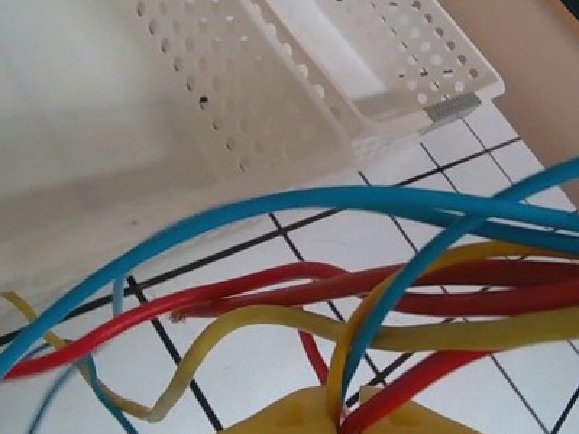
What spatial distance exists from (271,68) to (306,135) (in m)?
0.04

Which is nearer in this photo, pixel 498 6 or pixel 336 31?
pixel 336 31

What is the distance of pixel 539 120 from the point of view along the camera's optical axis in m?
0.66

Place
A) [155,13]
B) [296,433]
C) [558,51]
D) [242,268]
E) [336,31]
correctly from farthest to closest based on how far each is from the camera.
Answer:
[558,51], [336,31], [155,13], [242,268], [296,433]

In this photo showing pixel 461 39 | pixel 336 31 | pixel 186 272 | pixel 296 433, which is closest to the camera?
pixel 296 433

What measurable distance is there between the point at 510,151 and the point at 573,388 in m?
0.26

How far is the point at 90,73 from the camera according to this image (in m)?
0.33

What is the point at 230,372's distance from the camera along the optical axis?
0.884 ft

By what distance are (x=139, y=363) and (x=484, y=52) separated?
1.933ft

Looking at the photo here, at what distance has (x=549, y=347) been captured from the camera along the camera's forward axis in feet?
1.38

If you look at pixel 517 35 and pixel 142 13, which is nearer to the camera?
pixel 142 13

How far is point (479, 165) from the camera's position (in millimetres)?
525

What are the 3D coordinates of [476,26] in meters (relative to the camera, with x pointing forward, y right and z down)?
(0.679, 0.229, -0.232)

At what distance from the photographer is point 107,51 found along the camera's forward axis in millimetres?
343

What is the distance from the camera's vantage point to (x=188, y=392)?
0.25 metres

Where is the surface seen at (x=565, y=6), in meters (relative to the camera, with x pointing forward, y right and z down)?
(0.612, 0.307, -0.235)

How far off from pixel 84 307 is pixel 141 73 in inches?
6.23

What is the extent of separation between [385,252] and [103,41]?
0.716 feet

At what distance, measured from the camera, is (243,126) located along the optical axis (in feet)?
1.13

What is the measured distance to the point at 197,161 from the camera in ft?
1.09

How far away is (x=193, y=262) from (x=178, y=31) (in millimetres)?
157

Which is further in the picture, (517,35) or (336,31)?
(517,35)

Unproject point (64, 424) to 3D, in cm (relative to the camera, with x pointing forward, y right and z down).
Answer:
(22.1, -8.4, 7.8)
